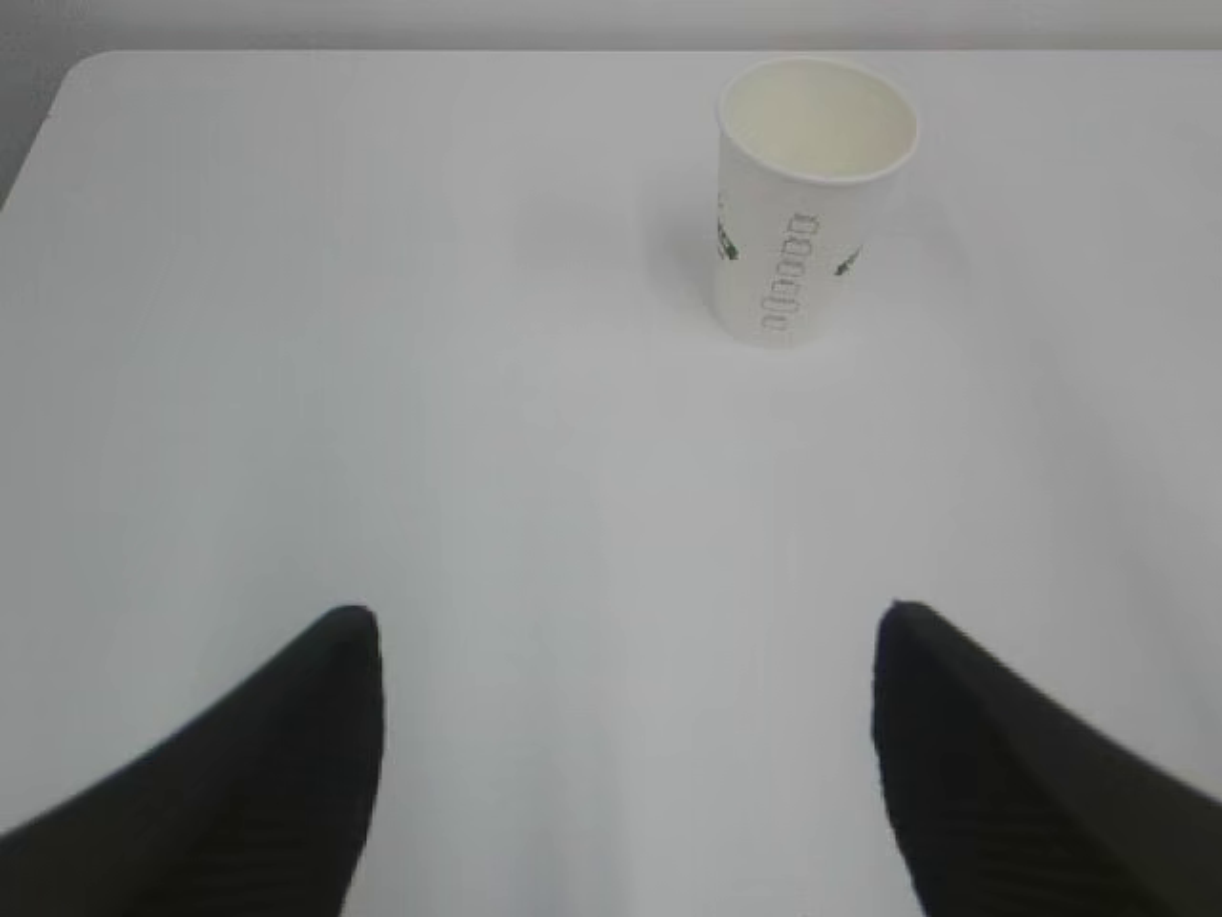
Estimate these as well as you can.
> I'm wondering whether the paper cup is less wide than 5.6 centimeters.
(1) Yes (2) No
2
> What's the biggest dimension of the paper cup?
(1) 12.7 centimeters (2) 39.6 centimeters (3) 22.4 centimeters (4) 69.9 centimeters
1
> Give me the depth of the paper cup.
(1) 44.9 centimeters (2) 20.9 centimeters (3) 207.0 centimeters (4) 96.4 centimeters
1
